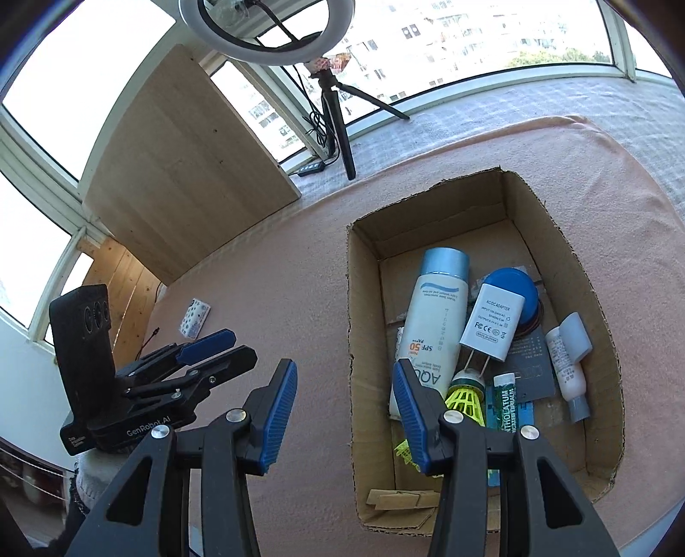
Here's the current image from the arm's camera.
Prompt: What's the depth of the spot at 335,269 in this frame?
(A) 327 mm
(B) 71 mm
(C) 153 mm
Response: A

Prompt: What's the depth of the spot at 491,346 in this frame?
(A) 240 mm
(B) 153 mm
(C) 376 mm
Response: B

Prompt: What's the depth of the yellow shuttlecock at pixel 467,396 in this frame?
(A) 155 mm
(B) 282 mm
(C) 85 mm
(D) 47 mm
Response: A

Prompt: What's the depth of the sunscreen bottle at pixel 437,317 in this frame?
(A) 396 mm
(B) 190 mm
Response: B

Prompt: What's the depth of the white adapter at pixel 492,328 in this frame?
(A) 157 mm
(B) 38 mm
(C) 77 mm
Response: A

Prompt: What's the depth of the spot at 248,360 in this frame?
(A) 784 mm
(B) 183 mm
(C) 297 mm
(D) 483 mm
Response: B

